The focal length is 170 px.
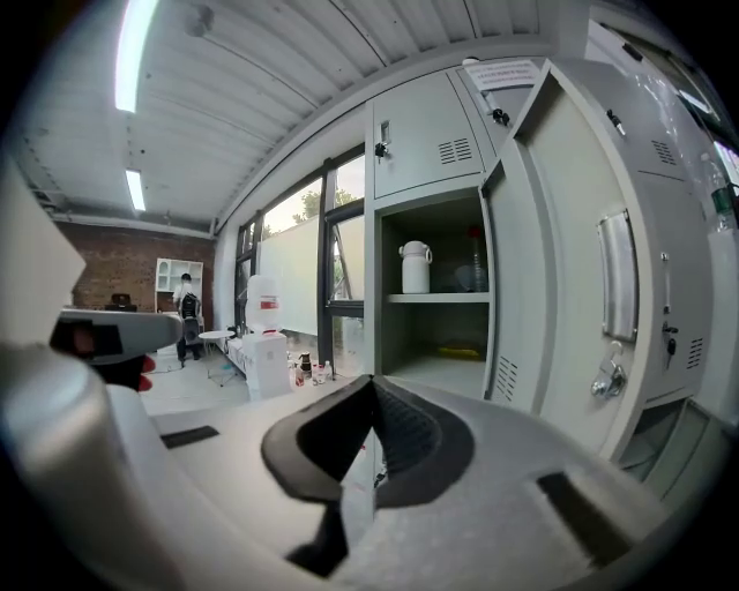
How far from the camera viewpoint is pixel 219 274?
2.759 metres

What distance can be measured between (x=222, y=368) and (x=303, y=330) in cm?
177.6

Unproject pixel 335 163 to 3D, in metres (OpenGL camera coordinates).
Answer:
(-0.383, 1.310, -1.539)

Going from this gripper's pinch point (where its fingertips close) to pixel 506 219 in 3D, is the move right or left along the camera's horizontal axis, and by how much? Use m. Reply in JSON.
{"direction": "right", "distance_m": 0.216}

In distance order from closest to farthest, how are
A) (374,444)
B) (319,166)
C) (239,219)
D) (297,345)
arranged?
1. (374,444)
2. (319,166)
3. (297,345)
4. (239,219)

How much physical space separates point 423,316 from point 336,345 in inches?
42.54

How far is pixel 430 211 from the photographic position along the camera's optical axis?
0.403m

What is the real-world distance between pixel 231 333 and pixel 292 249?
5.090 ft

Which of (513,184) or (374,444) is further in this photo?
(374,444)

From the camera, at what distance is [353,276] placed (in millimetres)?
1481

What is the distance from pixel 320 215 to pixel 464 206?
1434 mm

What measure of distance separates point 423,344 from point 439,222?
48.2 cm

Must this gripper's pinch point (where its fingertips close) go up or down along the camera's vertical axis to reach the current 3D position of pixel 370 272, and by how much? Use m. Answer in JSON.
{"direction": "up", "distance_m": 0.094}

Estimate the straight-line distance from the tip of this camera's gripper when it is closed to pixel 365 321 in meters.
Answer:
0.304

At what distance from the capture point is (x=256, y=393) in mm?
1100

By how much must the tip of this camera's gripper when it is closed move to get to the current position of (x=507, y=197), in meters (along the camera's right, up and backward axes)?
(0.211, 0.193, -0.099)

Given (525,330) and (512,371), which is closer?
(525,330)

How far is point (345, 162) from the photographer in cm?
148.0

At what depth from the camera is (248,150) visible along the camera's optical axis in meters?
1.471

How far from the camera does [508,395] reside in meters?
0.200

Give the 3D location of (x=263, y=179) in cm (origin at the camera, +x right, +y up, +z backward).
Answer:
(-140.3, 143.2, -180.3)

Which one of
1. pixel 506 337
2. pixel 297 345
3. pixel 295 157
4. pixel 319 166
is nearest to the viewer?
pixel 506 337

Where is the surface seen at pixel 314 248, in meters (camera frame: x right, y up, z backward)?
(-0.580, 0.417, -1.667)

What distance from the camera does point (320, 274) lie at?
4.826ft

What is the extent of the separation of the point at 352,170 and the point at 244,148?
1.419 metres

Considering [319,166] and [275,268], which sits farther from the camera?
[275,268]

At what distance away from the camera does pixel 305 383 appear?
1376mm
